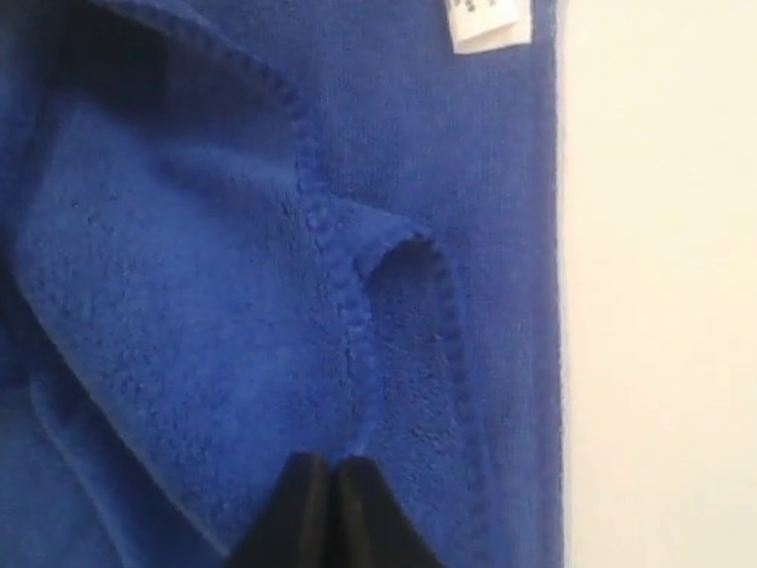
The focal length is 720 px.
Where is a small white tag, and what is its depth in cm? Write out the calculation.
Pixel: (491, 22)
Opposite edges: (448, 27), (530, 27)
Size in pixels = 530 - 448 = 82 px
Physical size ≈ 1.8 cm
Distance = focal length × physical size / size in pixels = 720 × 1.8 / 82 = 15.8 cm
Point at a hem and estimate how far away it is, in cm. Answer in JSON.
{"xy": [337, 293], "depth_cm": 16.5}
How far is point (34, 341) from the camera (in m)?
0.19
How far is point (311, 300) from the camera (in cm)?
16.6
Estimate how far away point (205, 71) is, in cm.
18.1
